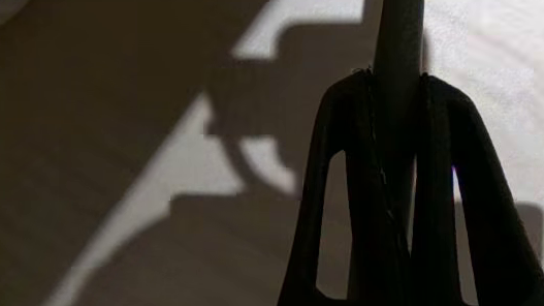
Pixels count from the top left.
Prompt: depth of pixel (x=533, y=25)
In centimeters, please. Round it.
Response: 20 centimeters

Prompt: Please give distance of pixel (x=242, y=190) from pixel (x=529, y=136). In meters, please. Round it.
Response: 0.09 meters

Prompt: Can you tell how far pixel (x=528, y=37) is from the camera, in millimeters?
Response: 199 millimeters

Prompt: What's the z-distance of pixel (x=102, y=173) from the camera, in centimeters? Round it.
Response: 22 centimeters

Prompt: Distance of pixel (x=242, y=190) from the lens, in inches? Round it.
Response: 8 inches

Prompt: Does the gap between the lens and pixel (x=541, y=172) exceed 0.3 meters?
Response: no

